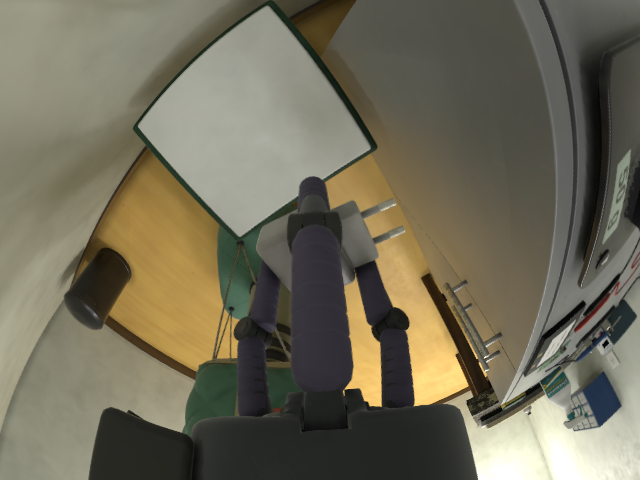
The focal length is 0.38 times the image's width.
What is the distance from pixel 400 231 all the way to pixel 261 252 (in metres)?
0.076

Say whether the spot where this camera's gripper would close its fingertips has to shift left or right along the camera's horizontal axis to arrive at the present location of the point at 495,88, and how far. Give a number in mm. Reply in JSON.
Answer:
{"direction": "right", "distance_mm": 88}

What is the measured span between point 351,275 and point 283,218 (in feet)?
0.163

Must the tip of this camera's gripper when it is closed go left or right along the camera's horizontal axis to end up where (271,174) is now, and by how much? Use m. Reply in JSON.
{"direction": "left", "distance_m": 0.080}

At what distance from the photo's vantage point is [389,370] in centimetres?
8.9

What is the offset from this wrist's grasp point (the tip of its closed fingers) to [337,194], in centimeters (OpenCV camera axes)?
(6.9, -18.0, 78.0)

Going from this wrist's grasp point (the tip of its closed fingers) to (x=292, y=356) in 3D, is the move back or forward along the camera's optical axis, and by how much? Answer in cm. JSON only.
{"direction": "back", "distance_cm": 8.5}

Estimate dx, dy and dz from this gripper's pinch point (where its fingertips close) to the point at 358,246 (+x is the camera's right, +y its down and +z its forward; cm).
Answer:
(2.2, -0.3, -0.4)

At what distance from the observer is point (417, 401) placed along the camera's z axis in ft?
8.795

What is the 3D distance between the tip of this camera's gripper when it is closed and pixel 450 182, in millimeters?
186

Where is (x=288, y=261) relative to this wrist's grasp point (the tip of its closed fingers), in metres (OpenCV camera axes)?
(-0.015, 0.005, -0.007)

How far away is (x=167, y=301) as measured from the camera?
1.170 metres

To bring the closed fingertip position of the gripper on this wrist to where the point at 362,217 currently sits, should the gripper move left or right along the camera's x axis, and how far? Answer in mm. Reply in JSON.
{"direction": "right", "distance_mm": 24}

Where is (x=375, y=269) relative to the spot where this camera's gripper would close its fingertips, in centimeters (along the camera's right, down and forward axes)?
(3.3, 1.0, 0.2)

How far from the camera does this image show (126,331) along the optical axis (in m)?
1.303

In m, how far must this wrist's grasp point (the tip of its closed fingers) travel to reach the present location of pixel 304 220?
0.062

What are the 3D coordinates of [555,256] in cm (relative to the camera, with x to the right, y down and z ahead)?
(15.2, 1.1, 10.4)

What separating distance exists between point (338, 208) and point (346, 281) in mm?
42

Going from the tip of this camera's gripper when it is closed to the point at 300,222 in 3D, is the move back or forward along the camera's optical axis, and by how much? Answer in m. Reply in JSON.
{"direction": "back", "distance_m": 0.061}

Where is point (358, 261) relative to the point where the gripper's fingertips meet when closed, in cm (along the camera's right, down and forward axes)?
(2.3, 0.6, 0.2)
